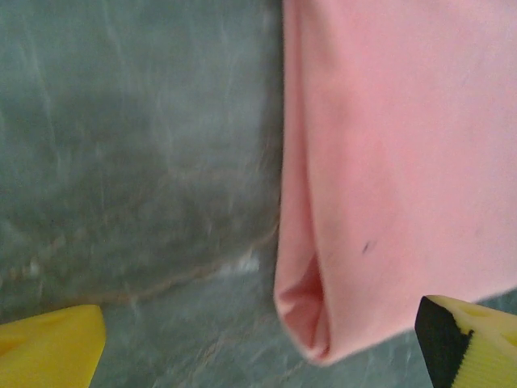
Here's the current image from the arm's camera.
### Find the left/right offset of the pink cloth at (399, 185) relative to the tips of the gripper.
For the fingers to line up with the pink cloth at (399, 185), the hand should shift 0.059 metres right.

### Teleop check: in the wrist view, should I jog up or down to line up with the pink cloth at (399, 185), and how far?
Viewed through the wrist-mounted camera, the pink cloth at (399, 185) is displaced vertically from the gripper's boresight by 0.017 metres up.

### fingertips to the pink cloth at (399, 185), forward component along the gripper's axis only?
Along the tool axis, the pink cloth at (399, 185) sits beyond the tool tip by 0.054 metres.

